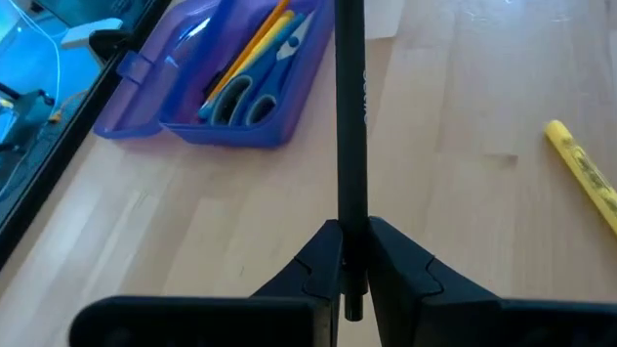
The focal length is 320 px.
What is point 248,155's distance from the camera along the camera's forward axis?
0.919 ft

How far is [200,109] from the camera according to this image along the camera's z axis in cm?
31.5

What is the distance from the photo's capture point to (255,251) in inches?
9.07

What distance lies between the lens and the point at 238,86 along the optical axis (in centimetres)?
29.8

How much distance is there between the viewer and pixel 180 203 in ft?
0.936

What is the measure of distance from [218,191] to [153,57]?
27.6 centimetres

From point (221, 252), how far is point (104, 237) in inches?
5.65

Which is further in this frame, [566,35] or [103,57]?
[103,57]

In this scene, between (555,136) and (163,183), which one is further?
(163,183)

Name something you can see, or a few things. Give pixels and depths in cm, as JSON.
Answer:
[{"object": "black pen", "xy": [351, 115], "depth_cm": 8.8}, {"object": "orange pencil", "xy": [251, 45], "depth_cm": 32.7}]

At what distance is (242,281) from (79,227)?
219 mm

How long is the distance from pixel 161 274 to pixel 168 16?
0.393m

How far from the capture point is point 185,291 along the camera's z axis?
23.7cm

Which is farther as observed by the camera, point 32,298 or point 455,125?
point 32,298

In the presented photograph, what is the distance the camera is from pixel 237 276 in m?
0.226

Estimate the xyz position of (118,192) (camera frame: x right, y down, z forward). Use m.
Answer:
(-0.199, 0.020, 0.329)

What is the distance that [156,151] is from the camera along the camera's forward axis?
336 mm

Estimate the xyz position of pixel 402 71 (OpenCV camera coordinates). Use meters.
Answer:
(0.077, -0.083, 0.258)
